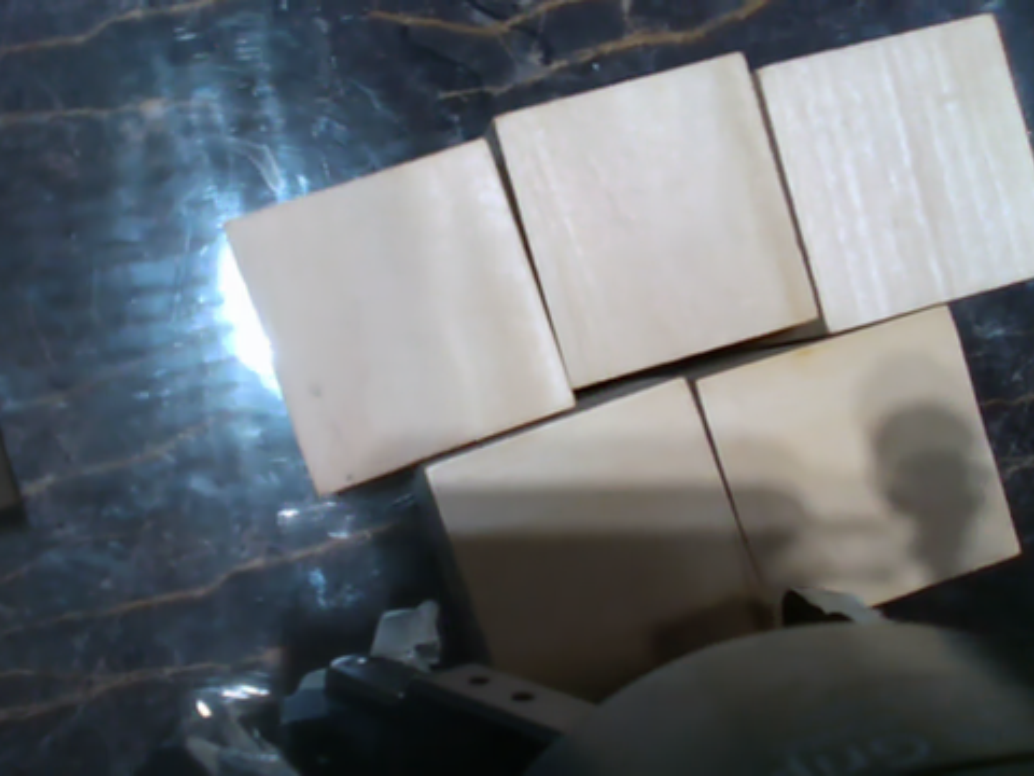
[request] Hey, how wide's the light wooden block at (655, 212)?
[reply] About 6 cm, judging by the image.
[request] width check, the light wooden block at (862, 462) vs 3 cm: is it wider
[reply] yes
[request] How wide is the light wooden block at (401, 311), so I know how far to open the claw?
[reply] Best guess: 6 cm.
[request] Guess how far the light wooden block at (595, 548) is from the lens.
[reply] The camera is 21 cm from the light wooden block at (595, 548).
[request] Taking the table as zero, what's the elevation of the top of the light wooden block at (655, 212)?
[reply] It reaches 6 cm.
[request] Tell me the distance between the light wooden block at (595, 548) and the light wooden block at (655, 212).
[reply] About 7 cm.
